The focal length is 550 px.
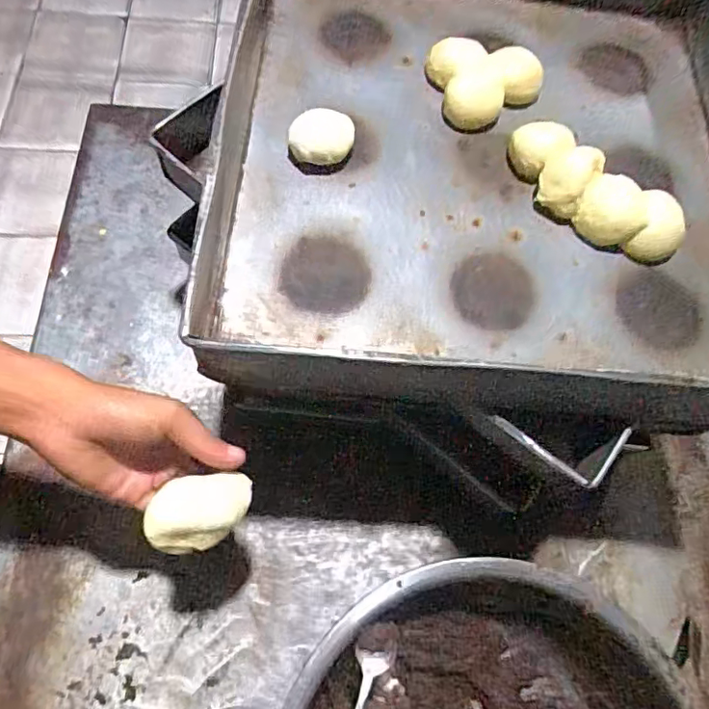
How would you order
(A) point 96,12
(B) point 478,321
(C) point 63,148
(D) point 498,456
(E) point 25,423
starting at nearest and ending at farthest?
1. (E) point 25,423
2. (B) point 478,321
3. (D) point 498,456
4. (C) point 63,148
5. (A) point 96,12

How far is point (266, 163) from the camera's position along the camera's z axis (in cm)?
44.7

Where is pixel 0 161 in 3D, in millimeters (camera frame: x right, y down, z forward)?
(-1022, -558, 1539)

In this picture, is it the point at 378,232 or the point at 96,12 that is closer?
the point at 378,232

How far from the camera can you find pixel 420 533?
0.589 metres

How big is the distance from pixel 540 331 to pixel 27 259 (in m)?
1.539

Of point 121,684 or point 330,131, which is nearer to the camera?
point 330,131

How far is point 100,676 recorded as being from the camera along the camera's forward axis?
1.703 feet

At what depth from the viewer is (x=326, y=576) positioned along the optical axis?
1.853 feet

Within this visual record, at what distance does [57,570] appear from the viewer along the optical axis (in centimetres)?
54.6

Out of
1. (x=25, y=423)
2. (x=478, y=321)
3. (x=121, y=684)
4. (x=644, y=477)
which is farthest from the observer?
(x=644, y=477)

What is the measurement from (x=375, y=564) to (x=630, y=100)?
1.723ft

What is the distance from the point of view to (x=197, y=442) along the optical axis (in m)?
0.385

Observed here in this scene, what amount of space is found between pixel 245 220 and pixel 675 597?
575 mm

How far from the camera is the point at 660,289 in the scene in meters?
0.442

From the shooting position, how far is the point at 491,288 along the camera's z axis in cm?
43.2

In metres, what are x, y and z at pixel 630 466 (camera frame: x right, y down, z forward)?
(0.308, 0.124, 0.623)

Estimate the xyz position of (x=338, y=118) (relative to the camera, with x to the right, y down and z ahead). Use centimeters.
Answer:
(-1.3, -19.4, 44.2)

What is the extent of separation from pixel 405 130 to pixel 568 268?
18.2 cm

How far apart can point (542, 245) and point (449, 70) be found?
0.184m

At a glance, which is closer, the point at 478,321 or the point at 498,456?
the point at 478,321

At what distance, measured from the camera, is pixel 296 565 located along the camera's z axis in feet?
1.859

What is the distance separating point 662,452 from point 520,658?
275mm
